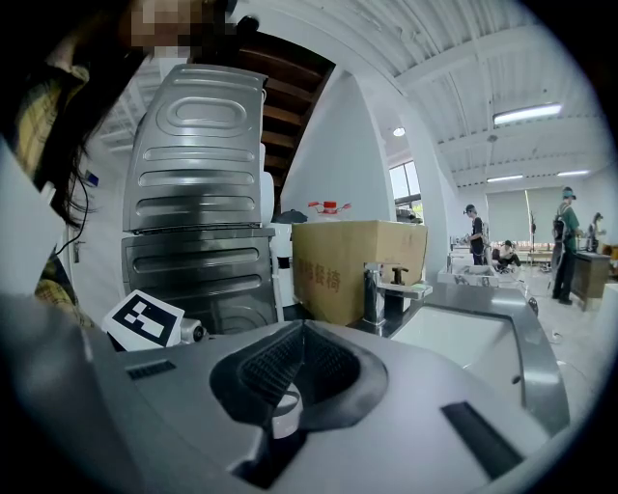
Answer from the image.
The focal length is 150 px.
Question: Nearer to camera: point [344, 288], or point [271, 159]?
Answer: point [344, 288]

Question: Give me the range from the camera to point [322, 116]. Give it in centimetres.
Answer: 118 centimeters

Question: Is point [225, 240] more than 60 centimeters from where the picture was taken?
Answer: nope

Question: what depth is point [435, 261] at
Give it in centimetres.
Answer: 118 centimeters

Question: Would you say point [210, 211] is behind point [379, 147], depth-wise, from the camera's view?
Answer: nope

